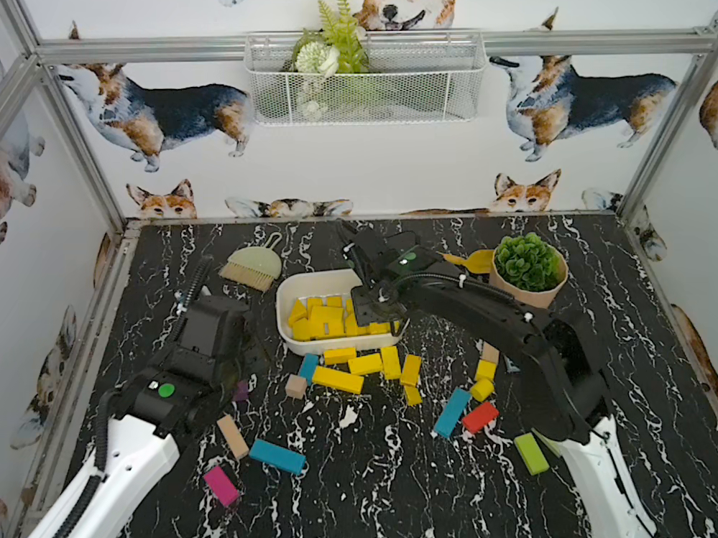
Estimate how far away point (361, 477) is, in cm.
86.9
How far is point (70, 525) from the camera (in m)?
0.436
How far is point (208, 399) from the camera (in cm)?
54.4
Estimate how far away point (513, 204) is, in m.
1.274
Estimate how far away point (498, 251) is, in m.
1.015
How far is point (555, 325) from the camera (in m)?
0.601
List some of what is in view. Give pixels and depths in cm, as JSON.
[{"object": "magenta block", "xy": [216, 479], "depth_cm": 86.1}, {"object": "natural wood block", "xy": [236, 441], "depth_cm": 89.8}, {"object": "red block", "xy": [476, 421], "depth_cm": 92.5}, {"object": "teal slanted block", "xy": [450, 411], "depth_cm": 92.9}, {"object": "teal long block", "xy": [282, 457], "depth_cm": 88.0}]
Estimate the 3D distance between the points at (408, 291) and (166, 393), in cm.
33.1
